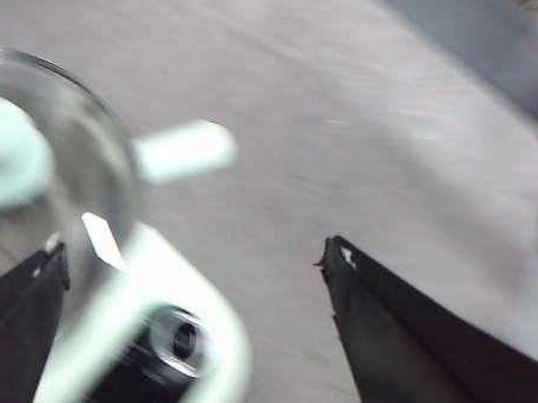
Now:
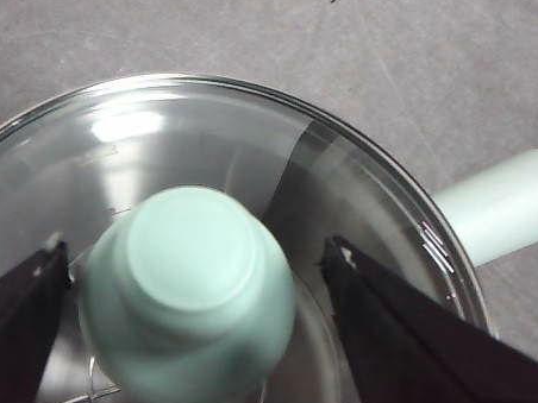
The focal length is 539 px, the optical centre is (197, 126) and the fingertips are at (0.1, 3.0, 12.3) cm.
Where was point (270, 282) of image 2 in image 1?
[34, 150]
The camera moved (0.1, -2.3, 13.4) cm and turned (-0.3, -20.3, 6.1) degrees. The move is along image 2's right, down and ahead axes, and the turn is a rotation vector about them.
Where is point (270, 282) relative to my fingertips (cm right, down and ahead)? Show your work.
Match in image 1: (34, 150)
Lens distortion: small
Without the rotation = (34, 150) rotated by (0.3, 20.3, -6.1) degrees = (233, 153)
Parallax in y = 153 - 282 = -129 px
Pixels from centre = 153 - 126 = 27 px
Depth = (focal length * move down - pixels from centre * move ahead) / parallax = (539 * (-2.3) - 27 * 13.4) / (-129) = (-1239.7 - 361.8) / (-129) = -1601.5 / (-129) = 12.4 cm
Right of the camera = (x - centre x) * depth / focal length = (270 - 197) * 12.4 / 539 = 1.7 cm
Down from the camera = (y - centre y) * depth / focal length = (282 - 126) * 12.4 / 539 = 3.6 cm
Offset = (right, down, depth) - fingertips = (1.7, 3.6, 12.4) - (0.1, 3.0, 12.3) = (1.6, 0.6, 0.1) cm
Would the fingertips close on that exact spot? yes
